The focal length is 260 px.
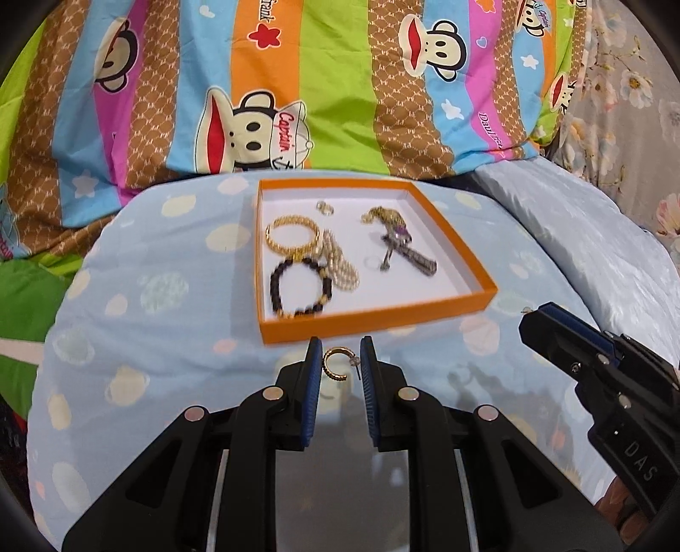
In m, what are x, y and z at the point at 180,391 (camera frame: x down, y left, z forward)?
(0.082, 0.112, 0.147)

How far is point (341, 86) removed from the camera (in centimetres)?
40.3

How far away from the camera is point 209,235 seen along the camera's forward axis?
0.852 ft

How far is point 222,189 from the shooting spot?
0.33 meters

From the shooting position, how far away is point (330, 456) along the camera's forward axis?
135 mm

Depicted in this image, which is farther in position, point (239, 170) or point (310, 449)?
point (239, 170)

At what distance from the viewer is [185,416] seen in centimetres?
6.3

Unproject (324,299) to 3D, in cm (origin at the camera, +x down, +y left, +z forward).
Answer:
(1.9, 1.3, 21.5)

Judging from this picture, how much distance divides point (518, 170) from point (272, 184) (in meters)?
0.56

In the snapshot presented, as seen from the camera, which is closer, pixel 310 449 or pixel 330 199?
pixel 310 449

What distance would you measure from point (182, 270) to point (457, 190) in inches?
17.85

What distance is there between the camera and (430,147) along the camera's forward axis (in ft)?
1.44

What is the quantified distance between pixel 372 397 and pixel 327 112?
19.11 inches

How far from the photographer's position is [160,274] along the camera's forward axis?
214 mm

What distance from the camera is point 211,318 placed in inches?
7.55

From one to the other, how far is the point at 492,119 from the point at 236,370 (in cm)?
78.1

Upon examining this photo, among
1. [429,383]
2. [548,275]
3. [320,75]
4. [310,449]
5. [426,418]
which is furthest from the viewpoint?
[320,75]

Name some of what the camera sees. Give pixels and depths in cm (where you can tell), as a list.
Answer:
- shallow orange cardboard tray (459, 251): 26.4 cm
- gold chain bangle (293, 234)
- pale blue spotted bed cover (140, 297): 19.2 cm
- black beaded bracelet (302, 288)
